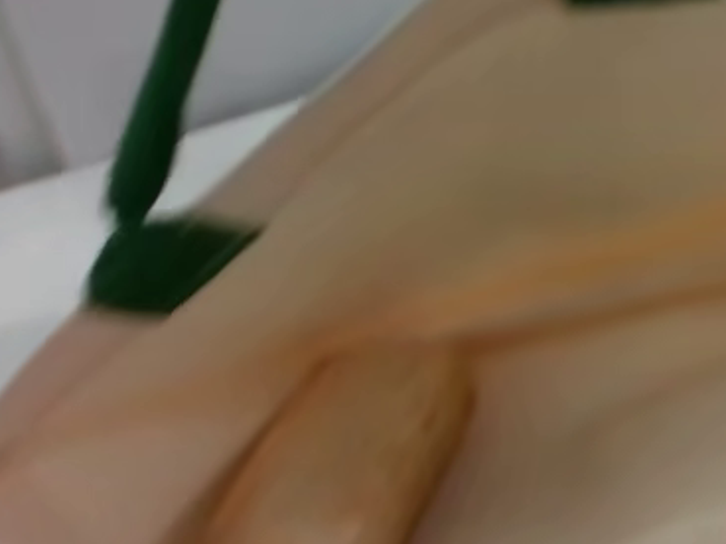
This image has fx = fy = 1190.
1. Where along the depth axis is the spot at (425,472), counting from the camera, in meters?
0.394m.
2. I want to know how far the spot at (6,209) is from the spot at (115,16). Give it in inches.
5.3in.
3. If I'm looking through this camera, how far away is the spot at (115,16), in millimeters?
735mm.
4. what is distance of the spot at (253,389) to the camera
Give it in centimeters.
43.6cm.
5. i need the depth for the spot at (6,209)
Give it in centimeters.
74.1cm.
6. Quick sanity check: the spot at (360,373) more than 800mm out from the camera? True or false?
False.
